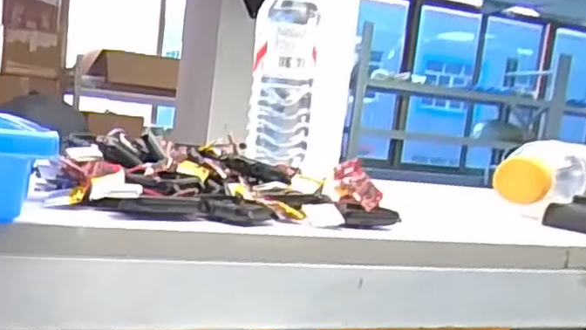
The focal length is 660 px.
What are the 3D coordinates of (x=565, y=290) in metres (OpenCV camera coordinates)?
(0.176, 0.083, 0.464)

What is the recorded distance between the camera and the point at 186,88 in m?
2.83

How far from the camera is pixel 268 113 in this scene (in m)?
0.64

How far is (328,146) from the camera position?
810 millimetres

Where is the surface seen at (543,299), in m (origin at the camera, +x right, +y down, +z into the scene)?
(0.161, 0.089, 0.457)

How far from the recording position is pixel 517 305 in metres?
0.44

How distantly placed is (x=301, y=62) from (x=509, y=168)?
219 millimetres

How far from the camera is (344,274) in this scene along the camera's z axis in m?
0.39

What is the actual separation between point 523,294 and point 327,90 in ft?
1.38

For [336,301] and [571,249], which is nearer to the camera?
[336,301]

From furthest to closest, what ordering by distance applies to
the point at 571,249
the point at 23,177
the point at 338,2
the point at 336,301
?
the point at 338,2 > the point at 571,249 > the point at 336,301 > the point at 23,177

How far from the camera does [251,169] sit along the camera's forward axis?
43.0 cm

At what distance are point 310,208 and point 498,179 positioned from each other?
21.5cm

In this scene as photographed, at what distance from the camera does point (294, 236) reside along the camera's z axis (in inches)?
15.31

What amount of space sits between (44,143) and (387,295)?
8.42 inches

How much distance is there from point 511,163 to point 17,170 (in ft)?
1.29

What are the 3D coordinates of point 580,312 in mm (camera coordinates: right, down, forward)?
(188, 100, 471)

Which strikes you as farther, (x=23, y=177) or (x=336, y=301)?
(x=336, y=301)

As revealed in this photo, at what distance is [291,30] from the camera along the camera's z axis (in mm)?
657

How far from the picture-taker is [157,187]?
14.23 inches

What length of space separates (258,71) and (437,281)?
0.32 meters

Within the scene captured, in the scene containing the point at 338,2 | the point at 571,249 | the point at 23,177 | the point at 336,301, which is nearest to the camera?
the point at 23,177
